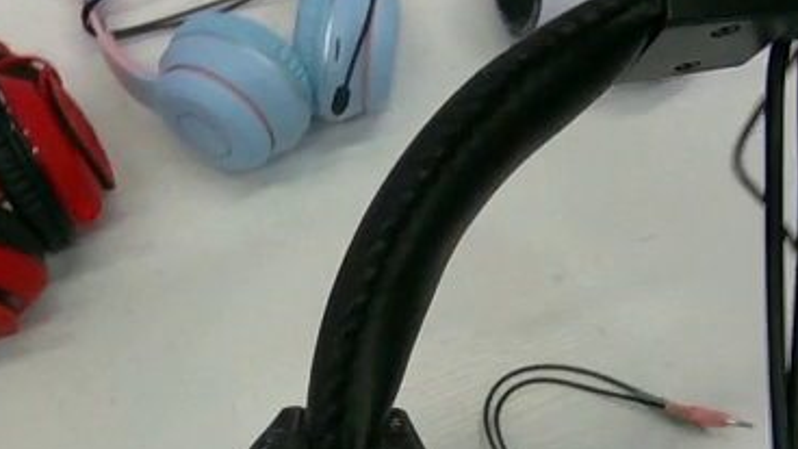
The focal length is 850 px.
Prompt: Depth of the ear cup @ [233, 94] from the viewer? Use a full sentence.
Response: Relative to the camera, the ear cup @ [233, 94] sits at a depth of 0.423 metres.

Prompt: Before the grasp: does the ear cup @ [233, 94] fit within a 0.2 metres grip aperture?
Response: yep

